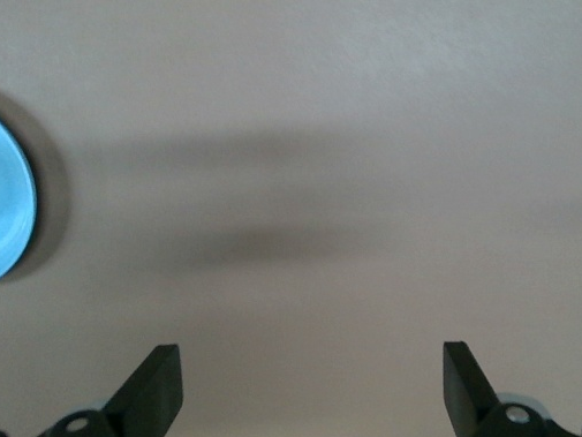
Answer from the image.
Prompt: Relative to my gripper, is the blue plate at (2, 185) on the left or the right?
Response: My answer: left.

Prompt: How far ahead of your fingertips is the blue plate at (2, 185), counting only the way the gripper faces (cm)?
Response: 25.7 centimeters more.

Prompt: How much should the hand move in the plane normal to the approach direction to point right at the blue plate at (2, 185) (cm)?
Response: It's 30.4 centimeters left and 3.2 centimeters up in the gripper's frame.

